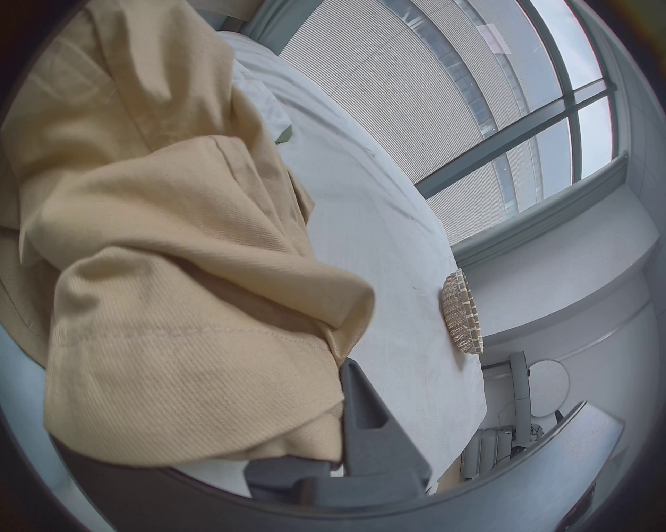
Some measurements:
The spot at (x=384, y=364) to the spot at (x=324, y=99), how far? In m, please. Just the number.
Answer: 0.948
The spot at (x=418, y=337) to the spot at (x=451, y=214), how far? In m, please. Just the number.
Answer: 1.462
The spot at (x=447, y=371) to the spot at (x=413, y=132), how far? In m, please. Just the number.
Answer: 1.340
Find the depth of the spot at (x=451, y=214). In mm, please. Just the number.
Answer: 1349
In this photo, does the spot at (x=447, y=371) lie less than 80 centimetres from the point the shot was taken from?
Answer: yes
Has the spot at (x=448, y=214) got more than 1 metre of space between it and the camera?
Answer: yes
